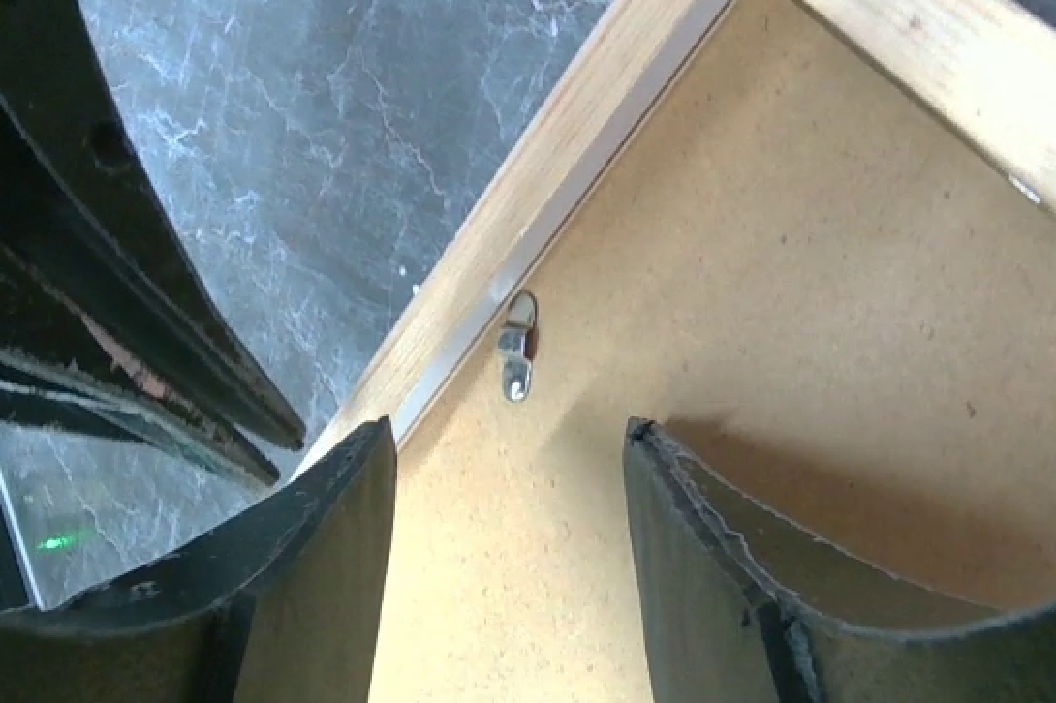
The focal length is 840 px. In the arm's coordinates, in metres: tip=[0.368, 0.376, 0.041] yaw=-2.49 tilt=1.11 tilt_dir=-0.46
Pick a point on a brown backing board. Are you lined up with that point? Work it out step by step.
Brown backing board: at (820, 301)
Spot straight below the gripper: (579, 432)
Gap right in the picture ≈ 0.049 m
Gap up in the picture ≈ 0.023 m
Picture right, in the arm's axes = (cos(yaw), sin(yaw)) = (cos(-2.49), sin(-2.49)) = (-0.795, -0.606)
Picture up, in the arm's axes = (-sin(yaw), cos(yaw)) = (0.606, -0.795)
Move = gap right * picture right + gap up * picture up = 0.049 * (-0.795, -0.606) + 0.023 * (0.606, -0.795) = (-0.025, -0.048) m
Target = tip + move = (0.368, 0.376) + (-0.025, -0.048) = (0.343, 0.328) m
Length of the move = sqrt((-0.025)^2 + (-0.048)^2) = 0.054 m
Lined up (within 0.02 m)? 0.054 >= 0.02, so no
